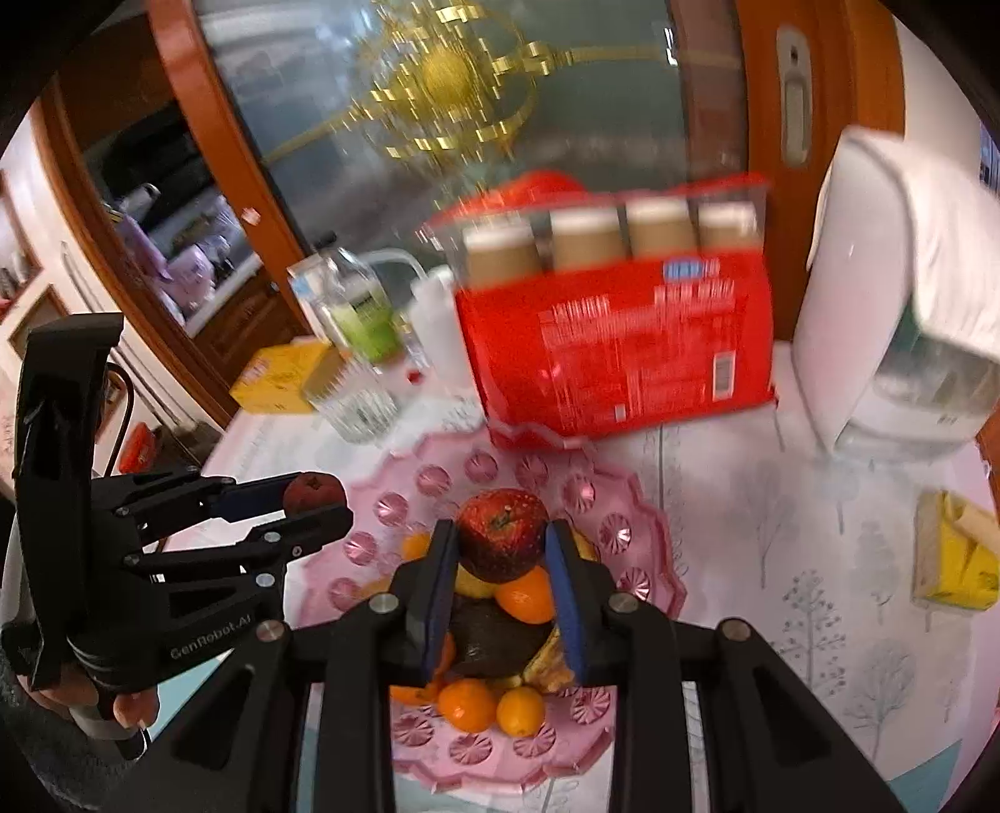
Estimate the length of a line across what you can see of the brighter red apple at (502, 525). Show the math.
Actual span ≈ 3.2 cm
Opposite edges: (498, 489), (508, 581)
Span in pixels = √((508 - 498)² + (581 - 489)²) = 93 px
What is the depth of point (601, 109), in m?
0.277
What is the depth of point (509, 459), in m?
0.314
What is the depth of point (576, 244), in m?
0.261
